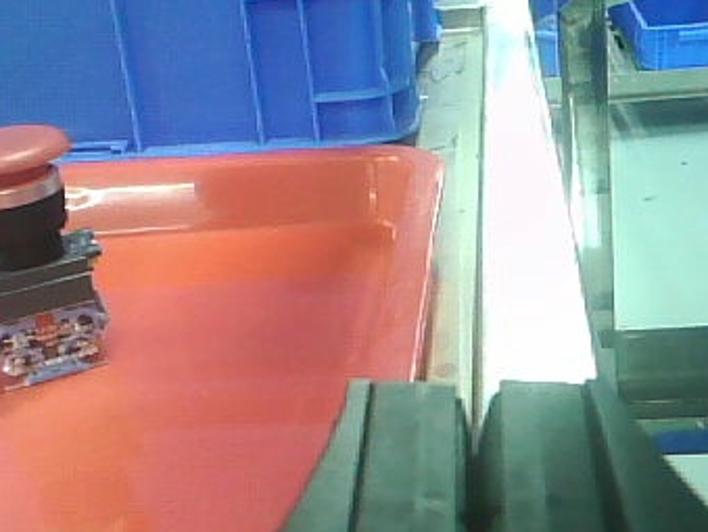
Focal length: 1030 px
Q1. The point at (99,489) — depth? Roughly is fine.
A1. The depth is 29 centimetres.

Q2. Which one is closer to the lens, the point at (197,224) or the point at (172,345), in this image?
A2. the point at (172,345)

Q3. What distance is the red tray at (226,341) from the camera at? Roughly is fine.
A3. It's 36 centimetres away.

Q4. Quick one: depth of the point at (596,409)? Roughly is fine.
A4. Estimated at 10 centimetres.

